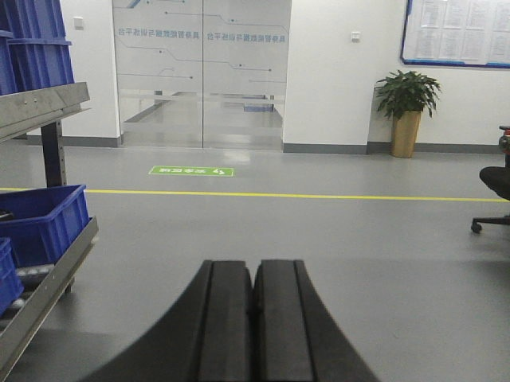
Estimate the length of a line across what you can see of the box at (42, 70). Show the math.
True span ≈ 13.7 cm
Edge pixels: (38, 39), (45, 87)
Span in the image = sqrt((45 - 38)^2 + (87 - 39)^2) = 49 px
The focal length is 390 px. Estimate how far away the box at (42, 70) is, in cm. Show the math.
Depth = focal length * true span / span in the image = 390 * 13.7 / 49 = 109.0 cm
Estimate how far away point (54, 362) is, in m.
1.322
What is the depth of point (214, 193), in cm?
299.7
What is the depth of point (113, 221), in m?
2.438
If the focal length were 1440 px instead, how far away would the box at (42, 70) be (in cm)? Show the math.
Depth = focal length * true span / span in the image = 1440 * 13.7 / 49 = 402.6 cm
